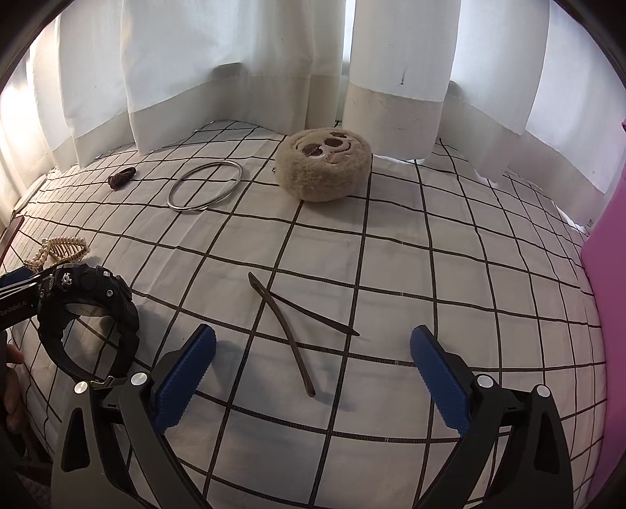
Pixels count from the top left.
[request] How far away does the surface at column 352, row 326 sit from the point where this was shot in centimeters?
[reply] 11.8
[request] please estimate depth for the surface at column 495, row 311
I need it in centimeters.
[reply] 11.9
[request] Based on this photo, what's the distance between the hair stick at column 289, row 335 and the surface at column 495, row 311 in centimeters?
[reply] 12.7
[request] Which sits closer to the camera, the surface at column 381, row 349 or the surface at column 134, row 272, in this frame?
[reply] surface at column 381, row 349
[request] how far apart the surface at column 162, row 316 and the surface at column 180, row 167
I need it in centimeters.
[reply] 16.9
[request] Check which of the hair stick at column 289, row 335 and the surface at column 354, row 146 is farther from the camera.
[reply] surface at column 354, row 146
